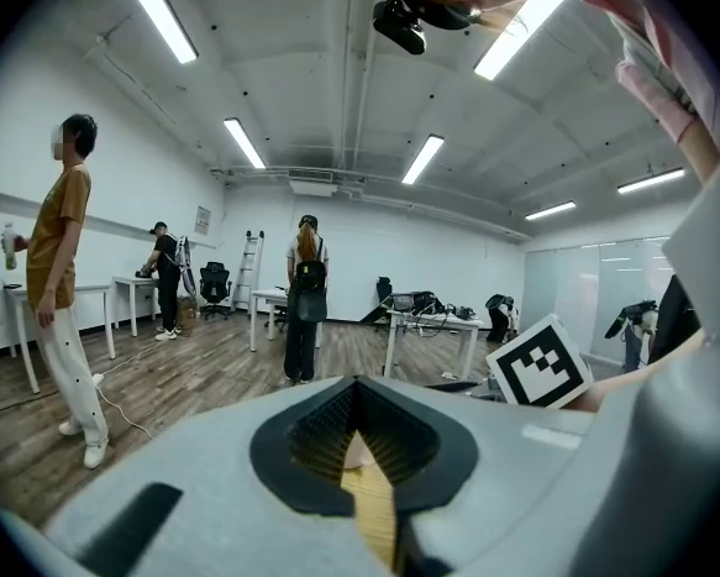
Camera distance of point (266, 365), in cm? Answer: approximately 174.6cm
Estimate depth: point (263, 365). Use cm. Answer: approximately 173.7cm
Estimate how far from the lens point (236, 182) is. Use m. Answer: approximately 3.423m
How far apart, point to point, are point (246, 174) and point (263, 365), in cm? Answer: approximately 362.0cm
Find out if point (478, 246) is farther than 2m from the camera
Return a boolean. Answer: true
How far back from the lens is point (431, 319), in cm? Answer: approximately 157.4cm
